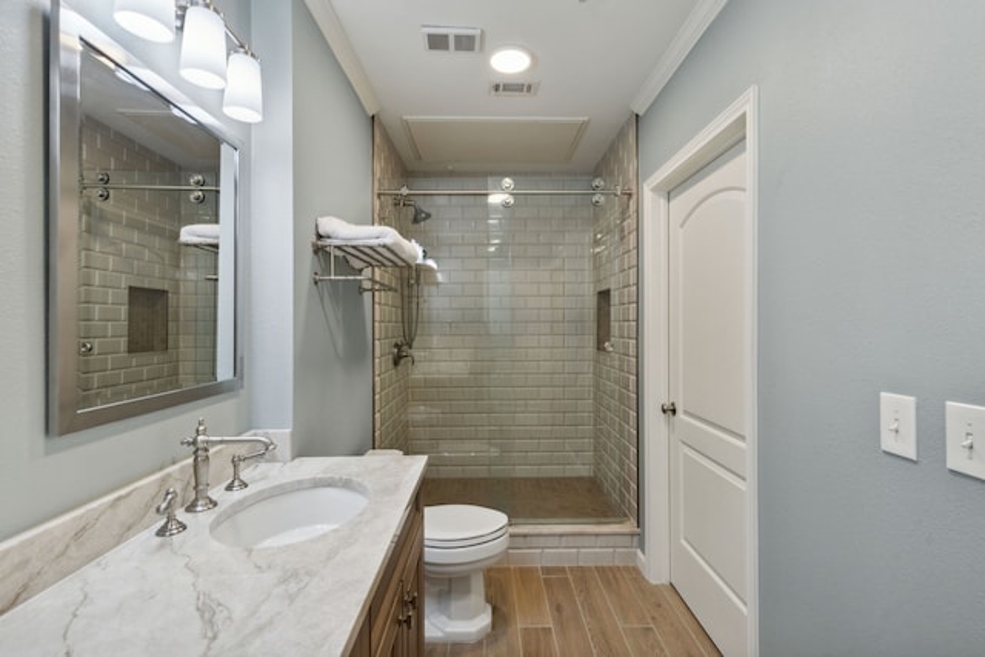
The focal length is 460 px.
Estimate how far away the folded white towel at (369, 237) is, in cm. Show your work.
Endpoints: (315, 224), (423, 252)
Actual span ≈ 41.6 cm
Span in pixels = √((423 - 315)² + (252 - 224)²) = 112 px
Distance from the camera = focal length · actual span / span in pixels = 460 · 41.6 / 112 = 170.9 cm
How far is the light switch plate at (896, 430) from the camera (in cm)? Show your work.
Endpoints: (898, 393), (898, 456)
Actual span ≈ 12.7 cm
Span in pixels = 456 - 393 = 63 px
Distance from the camera = focal length · actual span / span in pixels = 460 · 12.7 / 63 = 92.7 cm
